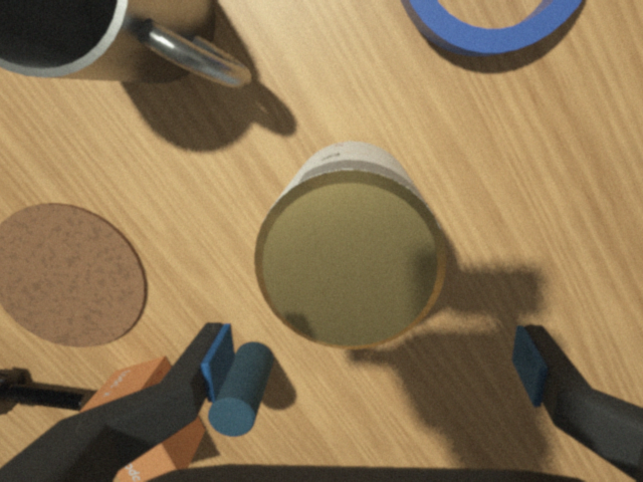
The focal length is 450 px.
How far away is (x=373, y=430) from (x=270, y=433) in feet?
0.247

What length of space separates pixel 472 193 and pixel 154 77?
0.185 m

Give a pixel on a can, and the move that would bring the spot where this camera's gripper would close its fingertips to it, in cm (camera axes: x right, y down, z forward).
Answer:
[350,250], offset (-0.3, -2.4, 4.5)

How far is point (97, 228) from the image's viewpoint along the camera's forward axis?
286 millimetres

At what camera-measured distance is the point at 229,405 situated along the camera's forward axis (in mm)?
250

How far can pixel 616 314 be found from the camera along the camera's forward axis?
0.923 ft

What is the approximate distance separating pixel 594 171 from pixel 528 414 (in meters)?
0.176

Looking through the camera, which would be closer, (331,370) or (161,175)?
(161,175)

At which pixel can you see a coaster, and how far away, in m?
(66, 274), 0.297 m

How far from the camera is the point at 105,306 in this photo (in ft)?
0.993

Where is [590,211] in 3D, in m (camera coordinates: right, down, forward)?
(0.165, -0.018, 0.262)

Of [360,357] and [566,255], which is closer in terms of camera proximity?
[566,255]

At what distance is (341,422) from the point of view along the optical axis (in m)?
0.324

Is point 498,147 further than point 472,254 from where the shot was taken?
No

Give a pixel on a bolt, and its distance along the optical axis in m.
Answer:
(15, 392), 0.312 m

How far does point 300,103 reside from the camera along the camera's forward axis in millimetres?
256

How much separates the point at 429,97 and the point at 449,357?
17.2 cm

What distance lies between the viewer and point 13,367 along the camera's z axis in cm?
32.8

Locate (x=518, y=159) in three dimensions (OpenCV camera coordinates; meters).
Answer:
(0.117, -0.049, 0.256)

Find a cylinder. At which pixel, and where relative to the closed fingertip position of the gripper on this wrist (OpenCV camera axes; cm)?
(242, 391), offset (-5.8, 5.8, 13.7)

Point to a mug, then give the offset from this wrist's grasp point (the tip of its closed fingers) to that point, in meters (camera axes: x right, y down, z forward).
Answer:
[80, 29], offset (-0.137, -0.137, 0.120)

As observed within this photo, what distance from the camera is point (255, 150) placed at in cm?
26.7
